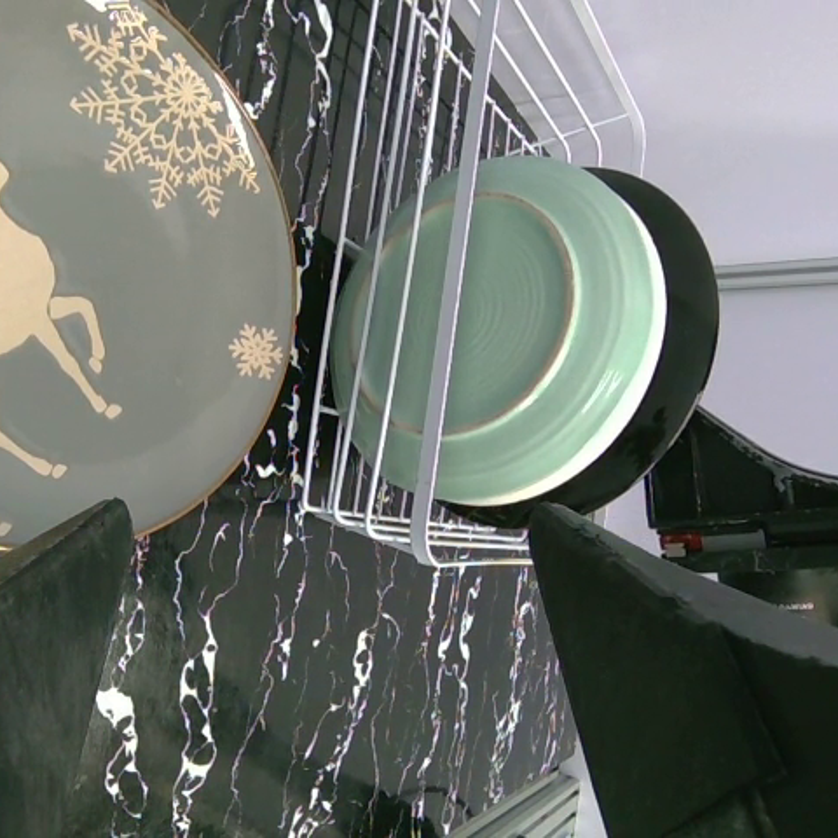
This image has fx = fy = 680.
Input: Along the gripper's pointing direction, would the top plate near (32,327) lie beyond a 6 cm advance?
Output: yes
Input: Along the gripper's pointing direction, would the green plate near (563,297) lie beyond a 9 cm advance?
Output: yes
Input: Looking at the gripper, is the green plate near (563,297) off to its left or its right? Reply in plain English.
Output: From the hand's current position, the green plate near (563,297) is to the right.
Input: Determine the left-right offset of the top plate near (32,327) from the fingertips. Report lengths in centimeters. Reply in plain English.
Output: The horizontal offset in the image from the tool tip to the top plate near (32,327) is 11.0 cm to the left.
